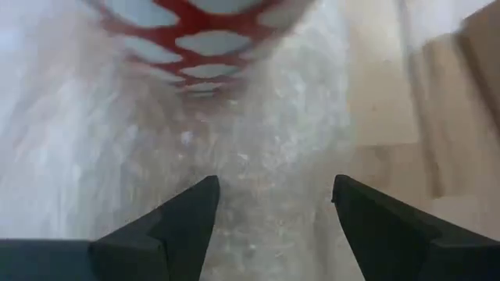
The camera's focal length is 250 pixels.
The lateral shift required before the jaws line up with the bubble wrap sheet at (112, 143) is 6.9 cm to the left.
